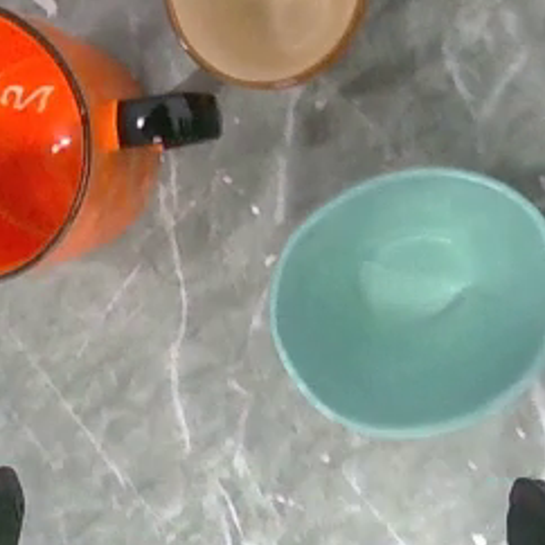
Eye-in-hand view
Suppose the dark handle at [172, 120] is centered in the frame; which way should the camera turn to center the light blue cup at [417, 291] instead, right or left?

Right

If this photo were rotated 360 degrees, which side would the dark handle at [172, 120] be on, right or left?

Left

